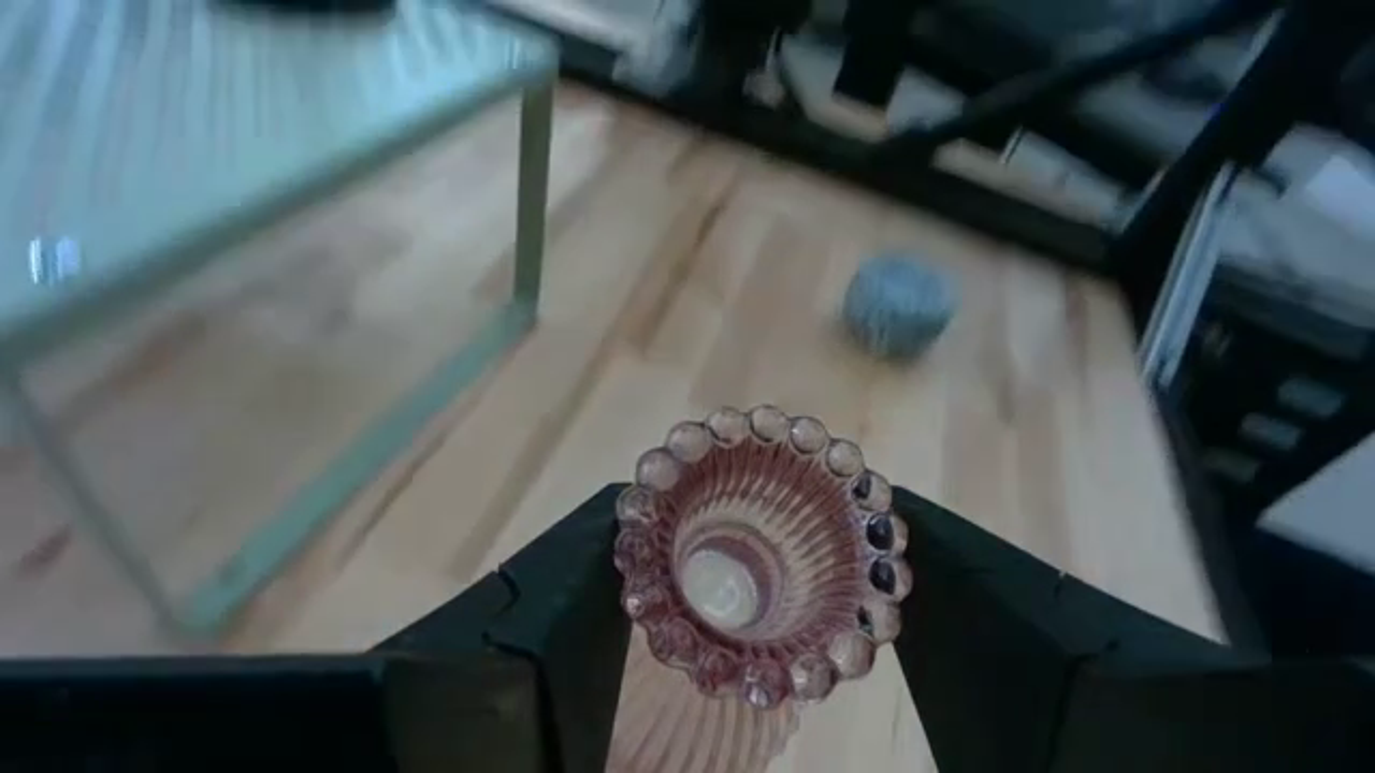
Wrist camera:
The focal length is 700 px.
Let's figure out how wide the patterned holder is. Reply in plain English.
In reality, the patterned holder is 3.7 cm wide.
